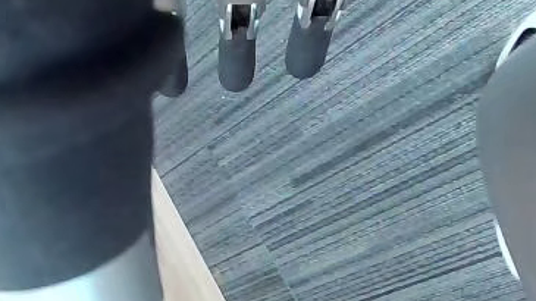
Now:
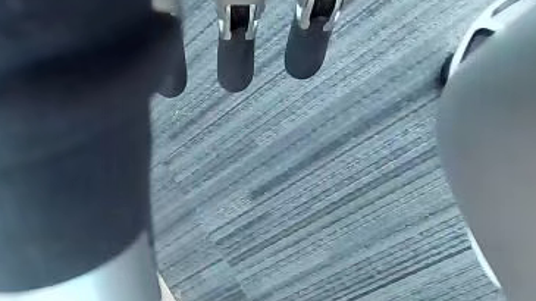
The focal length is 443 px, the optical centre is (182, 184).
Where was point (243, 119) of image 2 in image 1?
[288, 107]
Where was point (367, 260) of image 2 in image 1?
[409, 254]
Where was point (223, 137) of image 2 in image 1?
[268, 123]
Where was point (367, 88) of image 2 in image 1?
[420, 79]
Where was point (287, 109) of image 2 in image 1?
[334, 98]
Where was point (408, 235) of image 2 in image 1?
[454, 231]
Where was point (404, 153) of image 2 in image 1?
[455, 147]
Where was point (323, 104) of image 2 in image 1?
[372, 94]
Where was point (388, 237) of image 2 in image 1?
[432, 231]
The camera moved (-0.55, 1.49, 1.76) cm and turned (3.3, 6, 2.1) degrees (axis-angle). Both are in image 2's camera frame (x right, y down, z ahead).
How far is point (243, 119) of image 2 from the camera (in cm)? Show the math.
Match in image 1: (288, 107)
Lens distortion: small
Without the rotation = (288, 107) rotated by (-3.3, -6, -2.1) degrees = (237, 131)
Disparity in y = 131 − 119 = 12 px
Pixels from centre = 131 − 184 = -53 px
Depth = (focal length × move down − pixels from centre × move ahead) / disparity = (443 × 1.49 − (-53) × 1.76) / 12 = (660.07 − (-93.28)) / 12 = 753.35 / 12 = 62.8 cm
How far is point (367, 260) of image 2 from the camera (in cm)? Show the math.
Match in image 1: (409, 254)
Lens distortion: small
Without the rotation = (409, 254) rotated by (-3.3, -6, -2.1) degrees = (358, 269)
Disparity in x = 358 − 367 = -9 px, too small to triangulate
Estimated depth ≈ 58.9 cm
